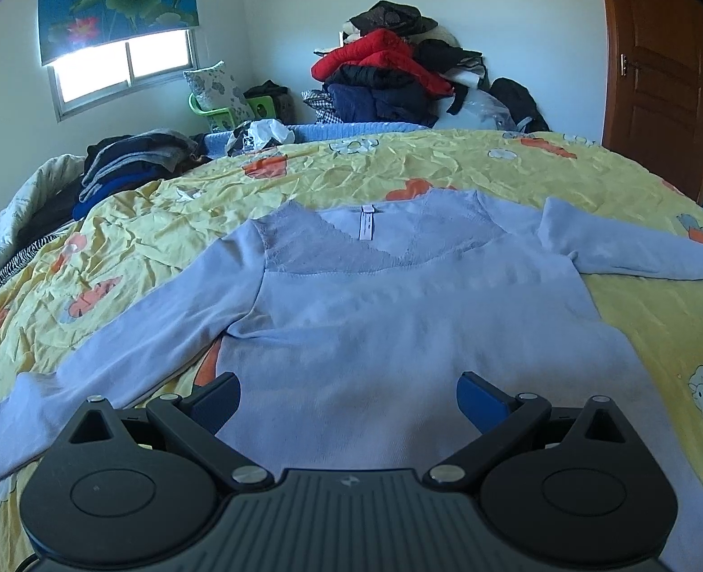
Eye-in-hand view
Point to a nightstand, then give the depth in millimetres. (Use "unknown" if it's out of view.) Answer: unknown
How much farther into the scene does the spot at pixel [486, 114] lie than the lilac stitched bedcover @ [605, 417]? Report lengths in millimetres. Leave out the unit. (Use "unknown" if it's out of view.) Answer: unknown
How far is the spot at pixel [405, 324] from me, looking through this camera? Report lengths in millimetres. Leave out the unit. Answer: 235
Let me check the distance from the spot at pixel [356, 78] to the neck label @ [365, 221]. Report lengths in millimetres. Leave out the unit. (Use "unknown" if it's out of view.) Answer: 1359
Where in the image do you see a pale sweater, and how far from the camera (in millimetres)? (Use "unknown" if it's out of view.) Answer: [398, 320], 239 millimeters
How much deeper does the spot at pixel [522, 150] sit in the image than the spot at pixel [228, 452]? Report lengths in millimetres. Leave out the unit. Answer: 516
